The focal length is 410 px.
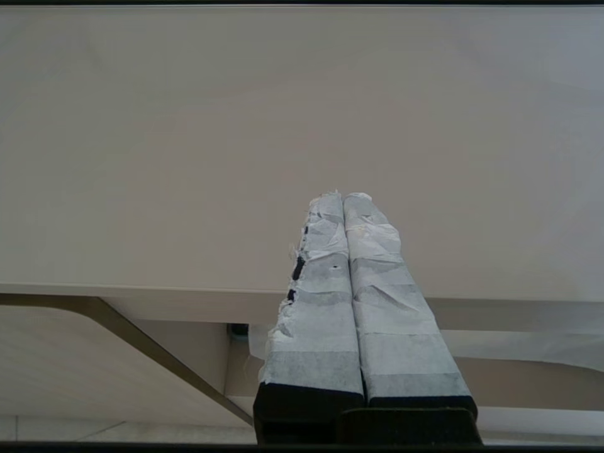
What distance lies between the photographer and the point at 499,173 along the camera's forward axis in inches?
10.77

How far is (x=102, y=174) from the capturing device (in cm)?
28.0

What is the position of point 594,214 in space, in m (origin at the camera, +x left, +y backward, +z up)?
(-0.186, -0.255, 0.007)

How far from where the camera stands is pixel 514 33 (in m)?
0.353

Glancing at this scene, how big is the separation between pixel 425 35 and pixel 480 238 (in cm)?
20.4

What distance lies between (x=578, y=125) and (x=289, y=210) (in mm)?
222

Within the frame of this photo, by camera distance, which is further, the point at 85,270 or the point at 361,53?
the point at 361,53

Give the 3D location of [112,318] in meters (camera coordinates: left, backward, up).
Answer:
(0.124, -0.268, -0.060)

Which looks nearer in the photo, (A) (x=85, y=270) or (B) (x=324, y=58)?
(A) (x=85, y=270)

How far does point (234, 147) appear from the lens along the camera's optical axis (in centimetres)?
29.1

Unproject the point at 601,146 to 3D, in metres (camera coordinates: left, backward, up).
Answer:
(-0.211, -0.284, 0.057)

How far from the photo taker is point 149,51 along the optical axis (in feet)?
1.146

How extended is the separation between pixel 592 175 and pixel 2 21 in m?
0.506

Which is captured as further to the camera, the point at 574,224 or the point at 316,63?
the point at 316,63

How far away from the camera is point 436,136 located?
292 millimetres

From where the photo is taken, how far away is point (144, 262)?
24.5cm

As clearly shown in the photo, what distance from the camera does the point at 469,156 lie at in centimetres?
28.2

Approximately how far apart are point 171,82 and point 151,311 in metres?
0.182

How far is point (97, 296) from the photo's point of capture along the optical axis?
243 millimetres

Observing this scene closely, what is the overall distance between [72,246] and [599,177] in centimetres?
34.3

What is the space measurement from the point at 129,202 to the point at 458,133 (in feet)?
0.764
